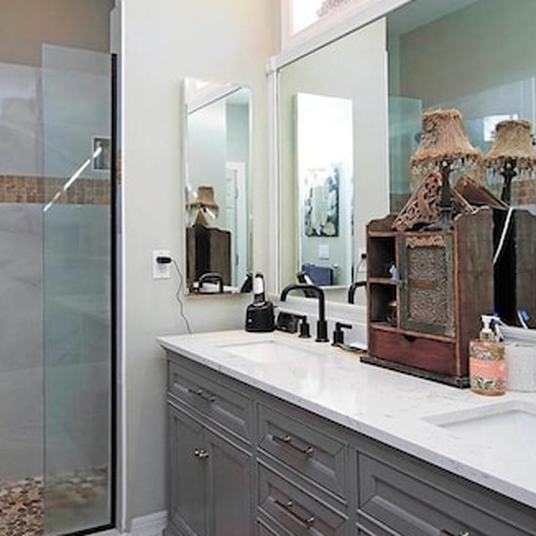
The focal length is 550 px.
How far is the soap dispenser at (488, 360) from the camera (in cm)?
148.7
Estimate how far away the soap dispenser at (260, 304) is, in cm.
255.9
